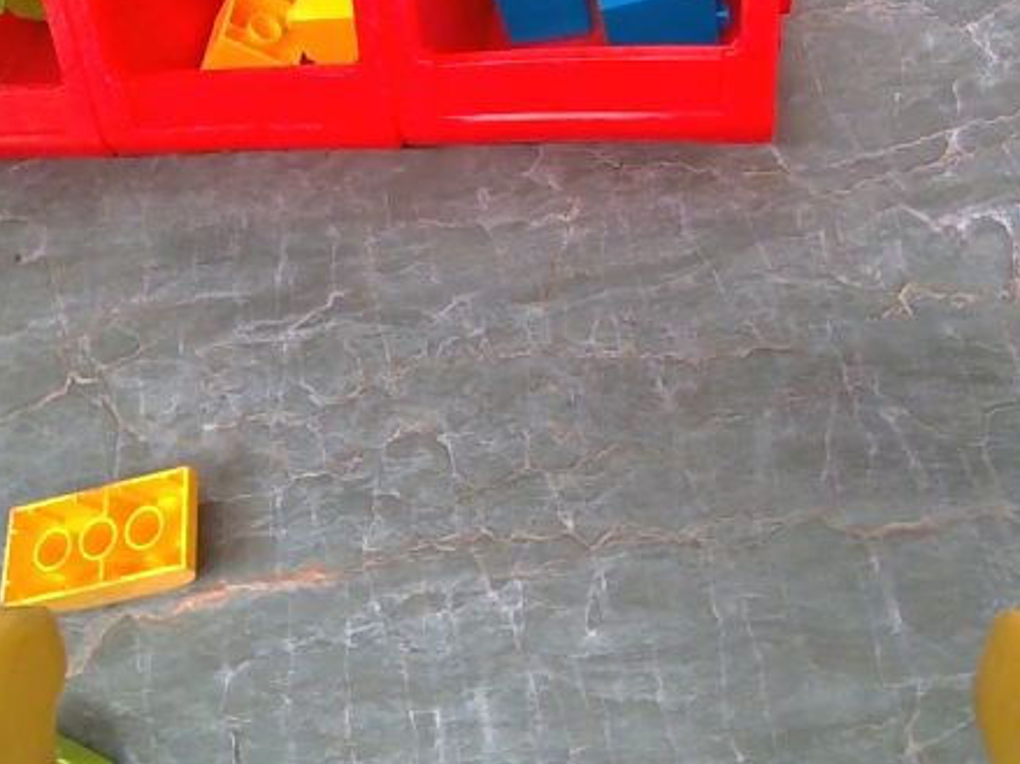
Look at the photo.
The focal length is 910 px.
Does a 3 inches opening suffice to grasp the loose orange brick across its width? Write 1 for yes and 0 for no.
1

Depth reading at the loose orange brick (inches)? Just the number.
11.0

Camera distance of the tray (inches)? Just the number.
11.6

